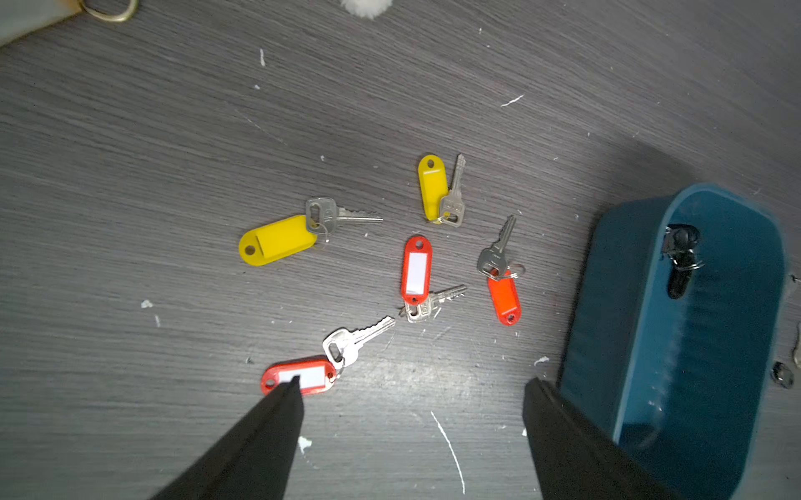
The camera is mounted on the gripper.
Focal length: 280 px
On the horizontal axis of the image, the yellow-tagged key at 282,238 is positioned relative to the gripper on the left.
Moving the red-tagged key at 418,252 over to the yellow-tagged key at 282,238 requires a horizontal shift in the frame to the left.
